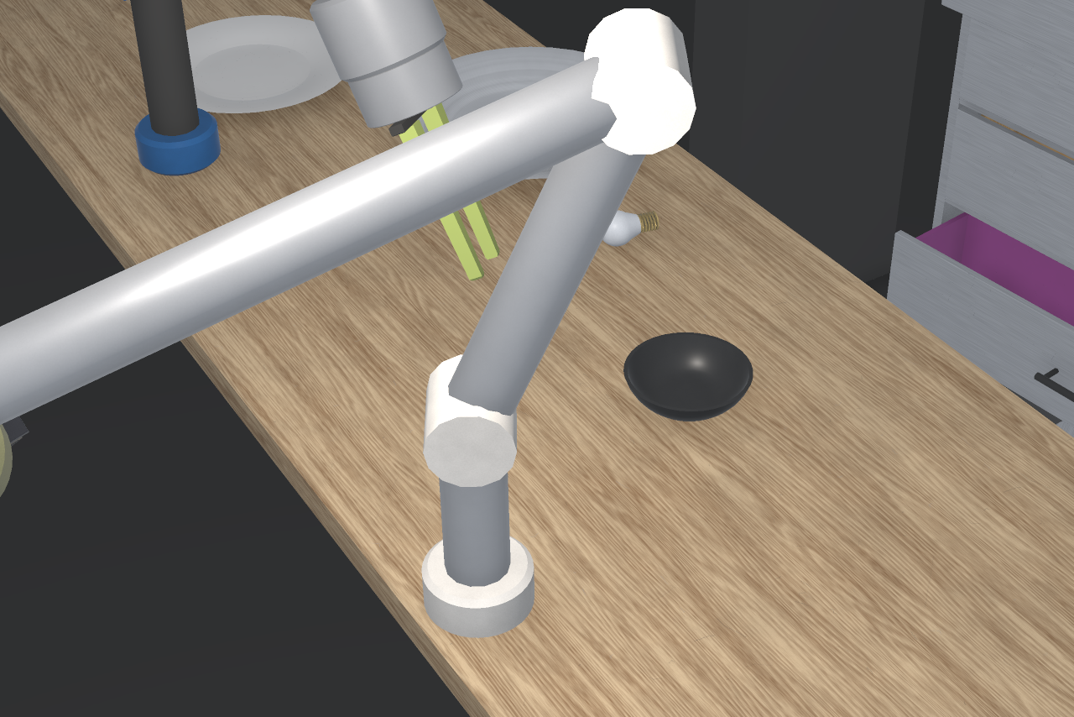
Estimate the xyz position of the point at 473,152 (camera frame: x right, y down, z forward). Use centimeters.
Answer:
(-3.2, -10.5, 91.2)

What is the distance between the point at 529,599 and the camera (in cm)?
117.0

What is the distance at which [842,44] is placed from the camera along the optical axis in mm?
2740

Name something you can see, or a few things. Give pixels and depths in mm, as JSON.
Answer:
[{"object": "bulb", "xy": [629, 227], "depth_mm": 1511}, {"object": "bowl", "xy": [688, 375], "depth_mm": 1376}]

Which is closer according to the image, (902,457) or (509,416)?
(509,416)

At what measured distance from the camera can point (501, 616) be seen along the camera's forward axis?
1153 millimetres

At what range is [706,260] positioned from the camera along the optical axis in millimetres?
1508

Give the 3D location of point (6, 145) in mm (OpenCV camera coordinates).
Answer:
(-1040, -417, 3495)

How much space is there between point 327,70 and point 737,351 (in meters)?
0.610

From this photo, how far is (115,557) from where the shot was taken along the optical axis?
100.90 inches

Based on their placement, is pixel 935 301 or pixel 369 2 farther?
pixel 935 301

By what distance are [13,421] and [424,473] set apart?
34.2cm

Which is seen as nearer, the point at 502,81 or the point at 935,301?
the point at 502,81

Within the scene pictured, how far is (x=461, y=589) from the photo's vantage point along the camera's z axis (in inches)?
45.31

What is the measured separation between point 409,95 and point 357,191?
9.26 inches

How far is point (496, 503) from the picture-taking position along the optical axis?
3.663 ft

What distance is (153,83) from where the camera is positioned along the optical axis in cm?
158.8

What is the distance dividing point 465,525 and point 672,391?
0.961 feet
